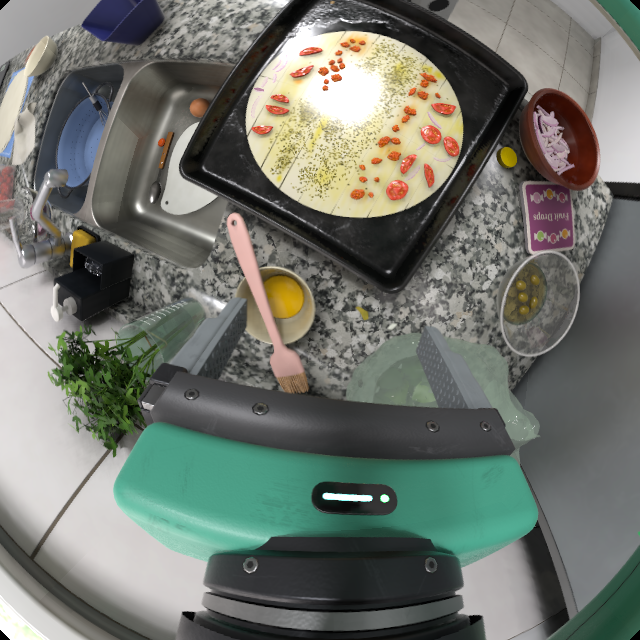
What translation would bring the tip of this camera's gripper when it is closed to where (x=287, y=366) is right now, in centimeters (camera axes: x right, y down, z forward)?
(-5.3, 5.8, 18.5)

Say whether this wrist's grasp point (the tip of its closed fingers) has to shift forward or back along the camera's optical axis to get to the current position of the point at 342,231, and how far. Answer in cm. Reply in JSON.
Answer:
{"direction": "forward", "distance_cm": 17.6}

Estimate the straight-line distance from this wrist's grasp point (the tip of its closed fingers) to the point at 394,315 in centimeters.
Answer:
23.7

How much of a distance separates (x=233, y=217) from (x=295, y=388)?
23.8 cm

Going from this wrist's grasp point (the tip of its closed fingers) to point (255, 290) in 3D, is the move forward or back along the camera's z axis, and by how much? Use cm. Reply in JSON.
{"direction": "forward", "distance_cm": 15.0}

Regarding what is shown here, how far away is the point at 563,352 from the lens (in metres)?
0.328

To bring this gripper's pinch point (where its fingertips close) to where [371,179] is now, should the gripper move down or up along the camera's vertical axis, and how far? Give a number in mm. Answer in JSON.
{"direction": "up", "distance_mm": 184}

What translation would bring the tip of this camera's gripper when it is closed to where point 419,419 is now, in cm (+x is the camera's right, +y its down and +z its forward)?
(2.0, 2.6, -9.1)

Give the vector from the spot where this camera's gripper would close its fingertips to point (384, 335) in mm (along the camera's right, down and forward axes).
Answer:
(87, 19, 229)

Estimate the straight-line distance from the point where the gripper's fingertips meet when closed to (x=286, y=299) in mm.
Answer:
216

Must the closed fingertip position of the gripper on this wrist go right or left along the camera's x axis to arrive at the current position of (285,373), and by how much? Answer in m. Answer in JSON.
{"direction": "left", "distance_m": 0.056}

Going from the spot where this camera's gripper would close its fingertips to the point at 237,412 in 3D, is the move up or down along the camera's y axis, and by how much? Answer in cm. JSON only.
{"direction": "down", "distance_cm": 2.1}

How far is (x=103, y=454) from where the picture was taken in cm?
19.9

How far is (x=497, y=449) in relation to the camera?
0.063m

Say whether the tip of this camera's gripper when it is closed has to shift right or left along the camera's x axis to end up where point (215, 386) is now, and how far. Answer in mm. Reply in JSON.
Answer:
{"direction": "left", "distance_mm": 41}

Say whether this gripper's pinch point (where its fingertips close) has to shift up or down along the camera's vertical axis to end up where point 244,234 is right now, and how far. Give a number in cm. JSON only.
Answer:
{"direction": "up", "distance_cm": 10.2}

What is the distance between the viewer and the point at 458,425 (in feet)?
0.235

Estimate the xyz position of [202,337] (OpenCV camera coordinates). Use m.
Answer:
(-0.054, 0.008, 0.115)
